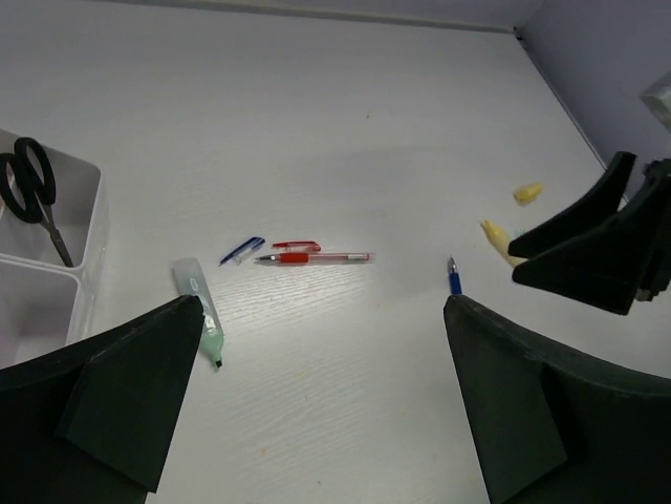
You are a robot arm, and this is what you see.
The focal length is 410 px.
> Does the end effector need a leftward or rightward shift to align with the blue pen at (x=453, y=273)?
Right.
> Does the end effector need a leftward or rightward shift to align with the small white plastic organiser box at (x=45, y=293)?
Left.
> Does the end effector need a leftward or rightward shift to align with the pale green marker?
Left.
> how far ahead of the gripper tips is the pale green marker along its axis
About 5.8 inches.
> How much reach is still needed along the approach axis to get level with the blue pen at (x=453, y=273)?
About 8.4 inches.
